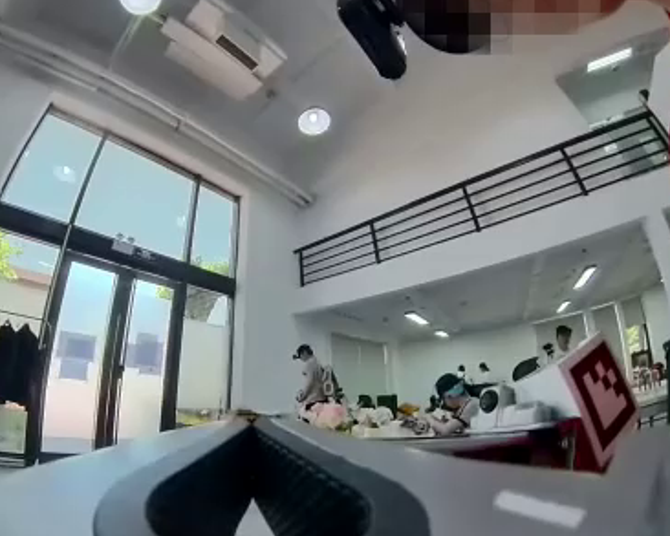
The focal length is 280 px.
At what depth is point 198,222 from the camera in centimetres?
397.5

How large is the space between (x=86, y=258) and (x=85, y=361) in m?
1.215

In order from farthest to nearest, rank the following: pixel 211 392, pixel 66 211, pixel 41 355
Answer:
1. pixel 211 392
2. pixel 66 211
3. pixel 41 355

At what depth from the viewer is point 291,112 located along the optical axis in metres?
4.916

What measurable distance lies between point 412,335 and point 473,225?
15.238 ft

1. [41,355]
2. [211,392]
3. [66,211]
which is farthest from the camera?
[211,392]

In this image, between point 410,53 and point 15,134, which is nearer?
point 15,134

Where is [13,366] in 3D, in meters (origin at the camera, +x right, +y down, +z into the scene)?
(-2.519, 0.797, 1.166)

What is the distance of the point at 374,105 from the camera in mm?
5300

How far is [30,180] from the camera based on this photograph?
186.1cm

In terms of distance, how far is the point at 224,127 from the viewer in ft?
14.426

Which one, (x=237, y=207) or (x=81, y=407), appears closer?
(x=81, y=407)

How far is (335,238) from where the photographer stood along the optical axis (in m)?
5.042

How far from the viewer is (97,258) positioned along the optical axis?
2445 mm

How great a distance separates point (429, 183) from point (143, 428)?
5277mm

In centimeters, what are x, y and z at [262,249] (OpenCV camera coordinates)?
(-123.8, -33.0, 468.0)

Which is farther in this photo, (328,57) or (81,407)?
(328,57)

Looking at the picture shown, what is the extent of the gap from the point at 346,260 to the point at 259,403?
8.961 feet

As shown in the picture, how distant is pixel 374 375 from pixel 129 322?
6.203m

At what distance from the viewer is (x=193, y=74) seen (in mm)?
3631

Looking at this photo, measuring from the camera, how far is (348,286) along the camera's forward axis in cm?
453.7

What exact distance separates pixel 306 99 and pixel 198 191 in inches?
103.93

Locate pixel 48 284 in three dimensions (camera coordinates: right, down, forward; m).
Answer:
(-2.915, 0.128, 1.868)
